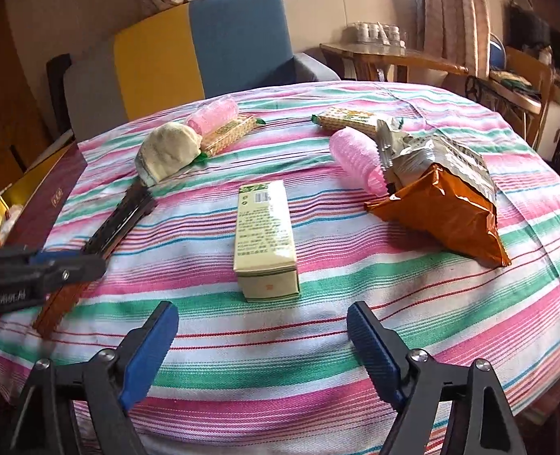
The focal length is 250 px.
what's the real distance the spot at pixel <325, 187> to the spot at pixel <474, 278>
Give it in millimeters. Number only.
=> 133
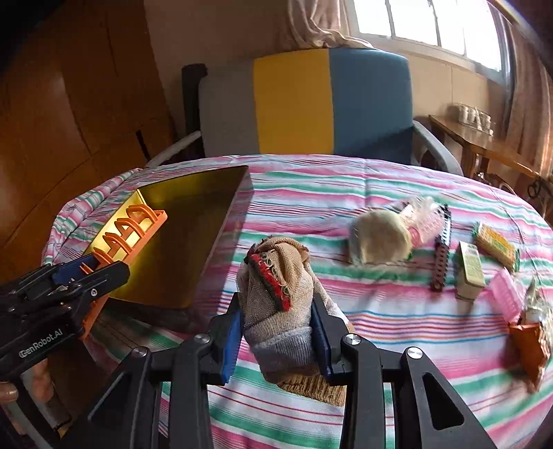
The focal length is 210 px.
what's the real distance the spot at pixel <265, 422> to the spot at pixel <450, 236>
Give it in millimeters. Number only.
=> 330
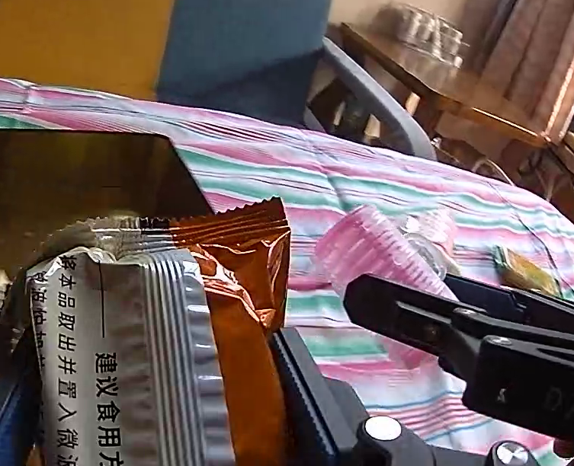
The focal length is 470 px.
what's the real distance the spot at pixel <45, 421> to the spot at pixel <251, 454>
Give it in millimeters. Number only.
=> 44
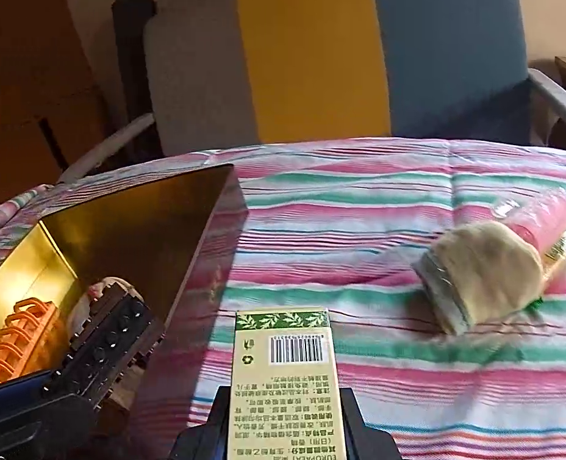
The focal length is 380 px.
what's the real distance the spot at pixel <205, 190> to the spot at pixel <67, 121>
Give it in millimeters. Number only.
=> 1353
